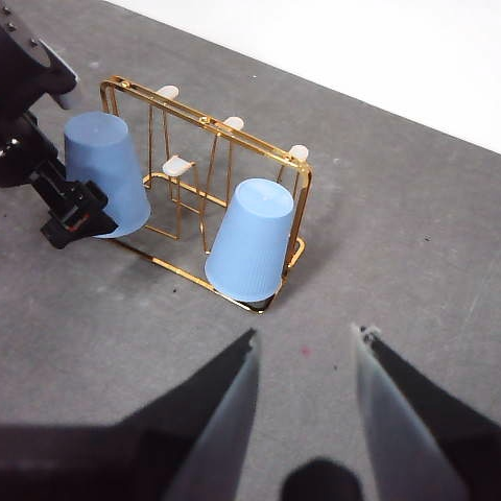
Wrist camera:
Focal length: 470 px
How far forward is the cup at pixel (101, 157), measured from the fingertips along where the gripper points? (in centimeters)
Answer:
The cup at pixel (101, 157) is 31.8 cm ahead.
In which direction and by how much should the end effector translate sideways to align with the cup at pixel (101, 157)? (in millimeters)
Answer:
For the cup at pixel (101, 157): 194 mm left.
